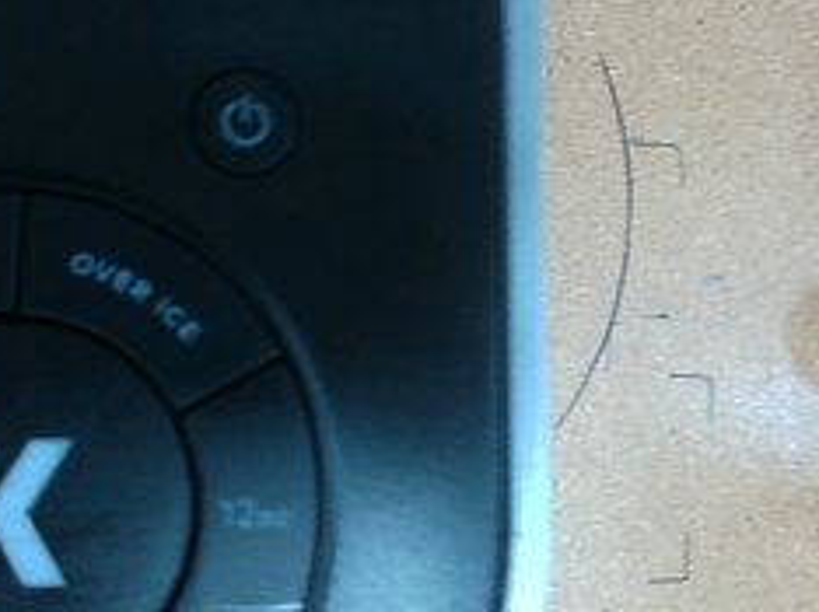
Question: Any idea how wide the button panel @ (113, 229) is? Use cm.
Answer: approximately 1.2 centimetres

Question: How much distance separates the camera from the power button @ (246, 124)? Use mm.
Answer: approximately 120 millimetres

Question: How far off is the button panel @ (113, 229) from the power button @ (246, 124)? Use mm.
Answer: approximately 19 millimetres

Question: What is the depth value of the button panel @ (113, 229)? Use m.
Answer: approximately 0.115 metres

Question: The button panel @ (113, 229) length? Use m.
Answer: approximately 0.028 metres

